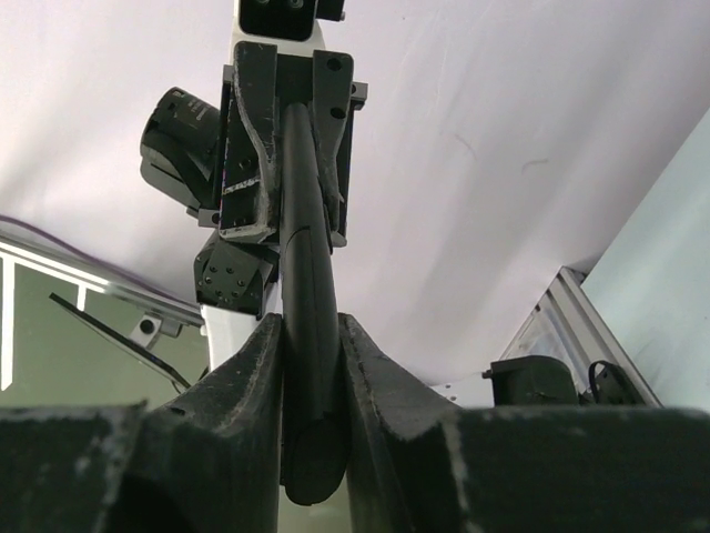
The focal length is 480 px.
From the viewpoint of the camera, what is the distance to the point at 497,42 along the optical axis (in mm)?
603

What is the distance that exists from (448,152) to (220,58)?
334 millimetres

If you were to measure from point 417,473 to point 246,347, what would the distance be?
7.1cm

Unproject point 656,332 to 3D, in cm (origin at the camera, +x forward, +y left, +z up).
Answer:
(51.0, -30.5, -6.7)

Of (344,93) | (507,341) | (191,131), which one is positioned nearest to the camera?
(344,93)

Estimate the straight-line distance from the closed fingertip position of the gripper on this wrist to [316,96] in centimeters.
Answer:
13.1

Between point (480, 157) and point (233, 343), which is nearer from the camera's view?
point (233, 343)

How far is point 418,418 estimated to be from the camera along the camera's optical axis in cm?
7.2

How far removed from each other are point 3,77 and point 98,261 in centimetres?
30.9

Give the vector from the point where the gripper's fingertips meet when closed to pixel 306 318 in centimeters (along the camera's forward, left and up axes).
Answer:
(-3.5, -0.2, 0.5)

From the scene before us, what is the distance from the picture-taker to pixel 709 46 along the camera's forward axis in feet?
1.946

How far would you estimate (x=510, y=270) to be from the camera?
74.7cm

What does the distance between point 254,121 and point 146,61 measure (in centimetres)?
52.7

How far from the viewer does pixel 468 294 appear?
30.37 inches

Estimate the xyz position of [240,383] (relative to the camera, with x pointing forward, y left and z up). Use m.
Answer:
(0.088, 0.022, -0.022)

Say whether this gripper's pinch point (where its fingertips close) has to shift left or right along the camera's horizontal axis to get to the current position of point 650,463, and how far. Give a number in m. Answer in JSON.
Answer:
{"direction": "right", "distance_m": 0.033}

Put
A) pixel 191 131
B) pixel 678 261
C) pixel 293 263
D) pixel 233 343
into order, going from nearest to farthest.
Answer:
pixel 293 263, pixel 191 131, pixel 233 343, pixel 678 261

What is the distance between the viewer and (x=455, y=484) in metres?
0.034

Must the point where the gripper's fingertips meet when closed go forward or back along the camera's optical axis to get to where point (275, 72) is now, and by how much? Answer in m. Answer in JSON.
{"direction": "forward", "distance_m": 0.086}

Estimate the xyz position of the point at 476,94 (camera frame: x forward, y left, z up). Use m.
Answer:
(0.633, -0.156, 0.222)

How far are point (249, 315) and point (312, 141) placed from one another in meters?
0.227

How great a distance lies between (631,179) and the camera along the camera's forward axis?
672 millimetres

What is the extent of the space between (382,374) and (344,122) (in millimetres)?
163

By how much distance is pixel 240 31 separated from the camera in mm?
262

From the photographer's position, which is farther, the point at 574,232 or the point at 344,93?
the point at 574,232

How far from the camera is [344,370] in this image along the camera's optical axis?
0.104 metres
